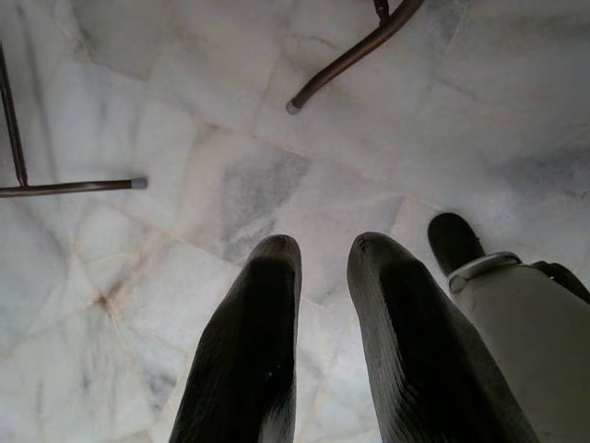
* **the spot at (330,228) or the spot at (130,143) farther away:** the spot at (130,143)
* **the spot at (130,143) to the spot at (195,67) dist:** 23 cm
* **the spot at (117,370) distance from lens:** 89 cm
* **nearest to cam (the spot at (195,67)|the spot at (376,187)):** the spot at (376,187)
